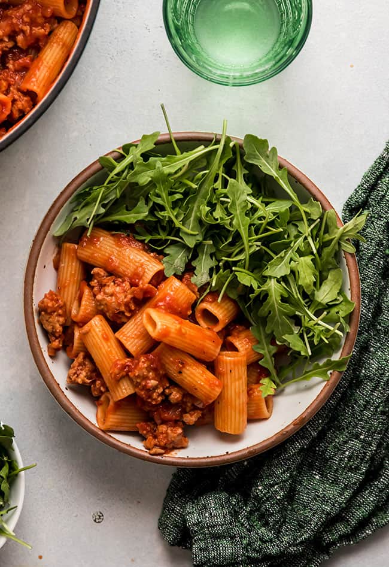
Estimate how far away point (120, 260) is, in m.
0.678
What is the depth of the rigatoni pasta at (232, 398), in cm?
67.6
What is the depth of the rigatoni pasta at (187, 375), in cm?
67.0
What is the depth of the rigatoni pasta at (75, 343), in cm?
68.5
